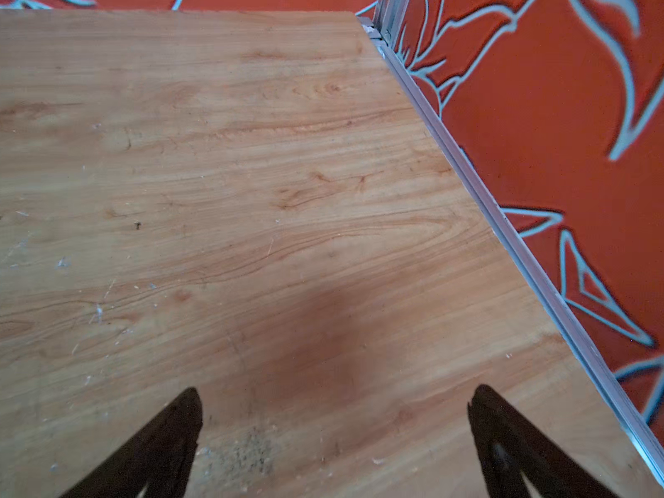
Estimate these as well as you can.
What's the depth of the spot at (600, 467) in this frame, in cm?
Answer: 18.0
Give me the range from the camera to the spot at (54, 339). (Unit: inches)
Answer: 6.6
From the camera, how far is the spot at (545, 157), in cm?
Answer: 27.7
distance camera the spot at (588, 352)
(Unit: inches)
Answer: 10.2
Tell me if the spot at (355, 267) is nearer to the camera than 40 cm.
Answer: Yes.
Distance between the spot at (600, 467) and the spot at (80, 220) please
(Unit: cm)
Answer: 38.3
